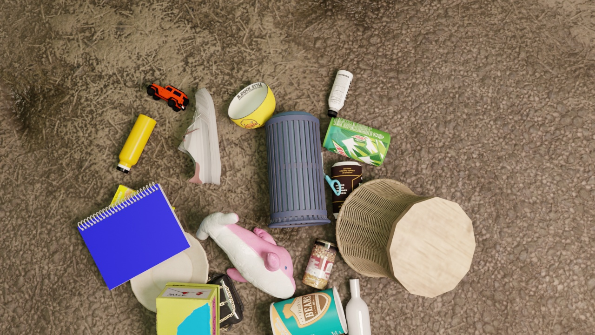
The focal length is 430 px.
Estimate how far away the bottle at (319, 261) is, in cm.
97.5
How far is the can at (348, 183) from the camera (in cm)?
99.3
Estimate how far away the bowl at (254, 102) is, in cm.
101.7
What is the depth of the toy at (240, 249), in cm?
95.4
